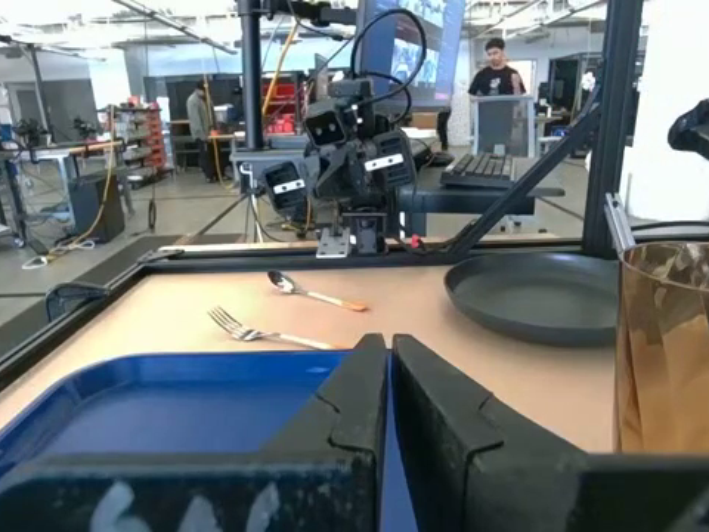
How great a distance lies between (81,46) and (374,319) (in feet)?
19.652

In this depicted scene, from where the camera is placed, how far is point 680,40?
358.5 centimetres

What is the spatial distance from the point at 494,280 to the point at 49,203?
197.12 inches

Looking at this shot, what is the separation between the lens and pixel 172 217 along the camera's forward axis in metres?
4.711

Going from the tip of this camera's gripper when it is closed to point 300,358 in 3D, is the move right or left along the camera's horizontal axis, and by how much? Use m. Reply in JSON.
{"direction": "left", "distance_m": 0.059}

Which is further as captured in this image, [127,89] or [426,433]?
[127,89]

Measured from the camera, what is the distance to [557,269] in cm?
67.8

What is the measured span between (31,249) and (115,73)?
2.452 metres

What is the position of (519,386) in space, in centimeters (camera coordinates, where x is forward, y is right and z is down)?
(43.8, 15.0, 11.0)

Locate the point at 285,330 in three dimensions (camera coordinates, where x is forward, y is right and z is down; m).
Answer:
(0.564, -0.082, 0.076)

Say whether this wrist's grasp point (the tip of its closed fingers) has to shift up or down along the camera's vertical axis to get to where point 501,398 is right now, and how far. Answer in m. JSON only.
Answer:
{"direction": "down", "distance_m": 0.096}

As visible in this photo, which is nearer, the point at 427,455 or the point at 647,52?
the point at 427,455

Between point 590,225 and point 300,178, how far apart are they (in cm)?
46.3

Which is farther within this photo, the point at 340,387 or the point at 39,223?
the point at 39,223

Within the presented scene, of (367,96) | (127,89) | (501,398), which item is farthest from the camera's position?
(127,89)

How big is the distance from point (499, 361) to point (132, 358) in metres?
0.361

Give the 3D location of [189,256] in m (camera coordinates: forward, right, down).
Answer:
(0.824, -0.286, -0.017)

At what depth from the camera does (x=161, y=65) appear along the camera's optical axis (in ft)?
17.875

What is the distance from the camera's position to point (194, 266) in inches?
30.64

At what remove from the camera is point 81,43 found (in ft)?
16.846

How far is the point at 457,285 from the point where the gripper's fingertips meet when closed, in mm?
547

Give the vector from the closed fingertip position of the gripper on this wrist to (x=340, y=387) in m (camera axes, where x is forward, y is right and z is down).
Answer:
(-0.034, -0.010, -0.001)

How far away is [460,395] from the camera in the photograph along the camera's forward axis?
7.4 centimetres

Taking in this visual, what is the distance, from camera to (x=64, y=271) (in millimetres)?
3419

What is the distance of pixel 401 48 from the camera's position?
43.43 inches

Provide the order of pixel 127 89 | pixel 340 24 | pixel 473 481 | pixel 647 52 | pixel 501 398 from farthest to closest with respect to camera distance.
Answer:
1. pixel 127 89
2. pixel 647 52
3. pixel 340 24
4. pixel 501 398
5. pixel 473 481

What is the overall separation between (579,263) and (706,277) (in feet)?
1.334
